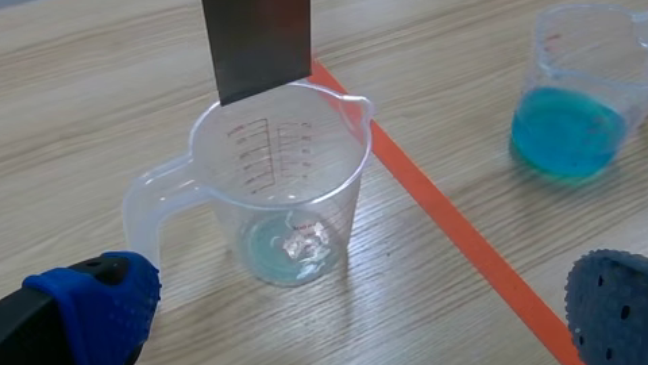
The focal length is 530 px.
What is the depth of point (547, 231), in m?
0.341
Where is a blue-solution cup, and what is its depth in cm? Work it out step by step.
Pixel: (604, 60)
Endpoints: (579, 177), (621, 8)
Span in the image = √((621 − 579)² + (177 − 8)²) = 174 px
True span ≈ 11.3 cm
Depth = focal length × true span / span in the image = 530 × 11.3 / 174 = 34.4 cm
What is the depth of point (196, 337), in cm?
29.6
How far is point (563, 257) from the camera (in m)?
0.328
